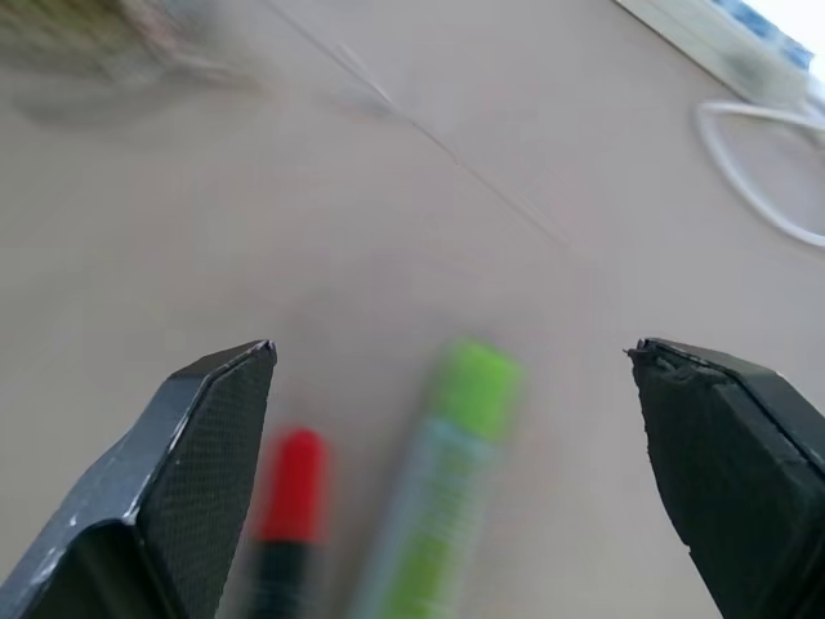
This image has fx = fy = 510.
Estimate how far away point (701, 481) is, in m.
0.07
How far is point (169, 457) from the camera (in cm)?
6.0
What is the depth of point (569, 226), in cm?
27.2
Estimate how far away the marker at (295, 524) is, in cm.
14.8
